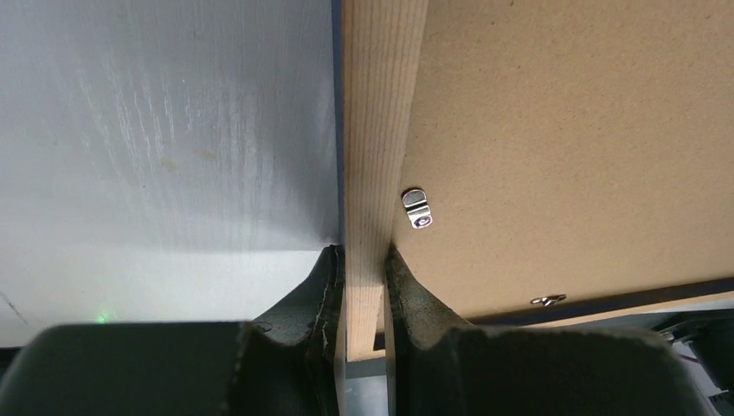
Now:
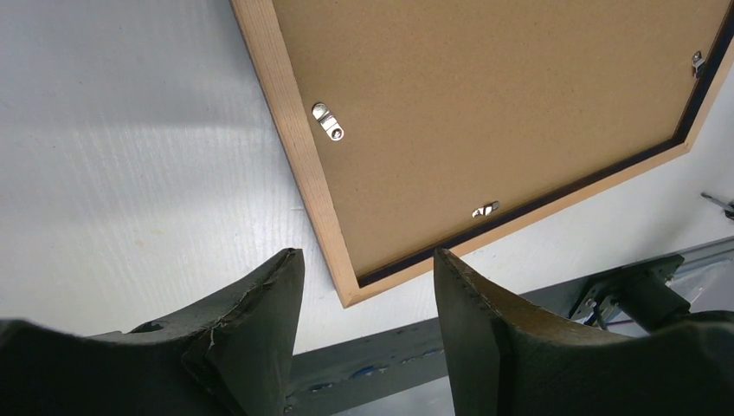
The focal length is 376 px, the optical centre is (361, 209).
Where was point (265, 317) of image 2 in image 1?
on the gripper
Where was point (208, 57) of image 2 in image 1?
out of view
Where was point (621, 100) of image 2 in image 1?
out of view
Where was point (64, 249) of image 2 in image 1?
[44, 142]
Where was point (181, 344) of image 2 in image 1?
on the gripper
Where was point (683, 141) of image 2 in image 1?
out of view
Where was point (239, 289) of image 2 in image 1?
on the gripper
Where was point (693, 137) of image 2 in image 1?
out of view
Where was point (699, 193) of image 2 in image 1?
out of view
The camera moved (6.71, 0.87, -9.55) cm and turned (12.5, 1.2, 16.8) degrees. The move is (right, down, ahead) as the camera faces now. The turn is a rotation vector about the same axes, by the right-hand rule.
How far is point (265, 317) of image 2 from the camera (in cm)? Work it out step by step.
Same point in image 1: it moves with the camera, so can't triangulate
Depth ≈ 9.6 cm
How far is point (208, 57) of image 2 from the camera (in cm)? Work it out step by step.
Same point in image 1: out of view, so can't triangulate
Depth ≈ 16.8 cm
